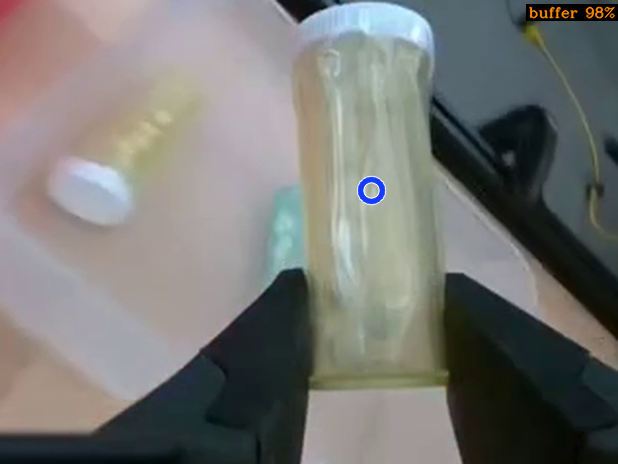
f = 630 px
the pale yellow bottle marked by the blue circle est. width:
25 mm
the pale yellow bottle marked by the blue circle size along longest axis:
76 mm
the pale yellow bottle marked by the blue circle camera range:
116 mm
